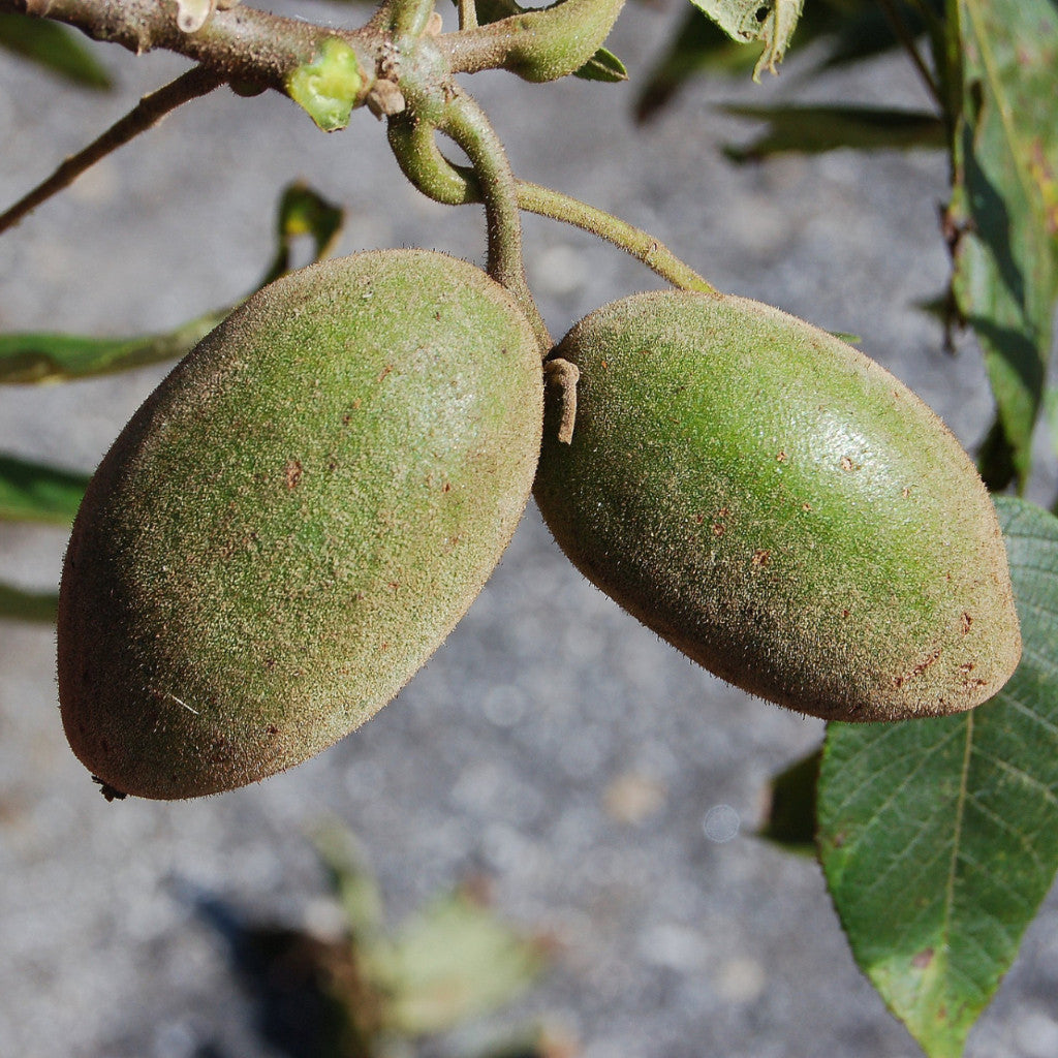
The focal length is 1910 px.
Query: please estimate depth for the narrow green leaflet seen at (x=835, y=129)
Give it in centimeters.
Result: around 25.7 centimetres
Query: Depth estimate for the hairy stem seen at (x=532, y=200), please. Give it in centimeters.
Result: around 16.7 centimetres
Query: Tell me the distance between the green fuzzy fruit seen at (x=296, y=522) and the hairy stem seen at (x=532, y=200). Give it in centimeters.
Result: around 3.7 centimetres
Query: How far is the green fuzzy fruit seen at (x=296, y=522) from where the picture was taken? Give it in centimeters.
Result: around 15.1 centimetres
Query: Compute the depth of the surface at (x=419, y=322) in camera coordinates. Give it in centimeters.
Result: around 15.9 centimetres
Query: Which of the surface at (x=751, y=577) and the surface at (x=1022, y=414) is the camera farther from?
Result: the surface at (x=1022, y=414)
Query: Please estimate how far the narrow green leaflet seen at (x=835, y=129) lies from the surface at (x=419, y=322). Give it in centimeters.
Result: around 11.6 centimetres
